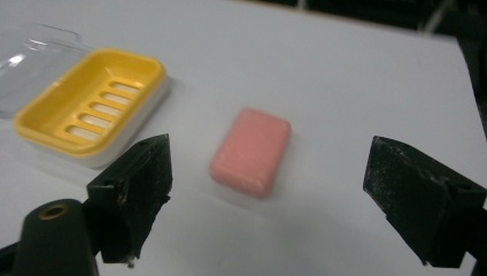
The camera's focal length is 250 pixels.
gripper opening for the pink soap bar (inches): 2.0
lens-to-pink soap bar distance (inches): 8.0
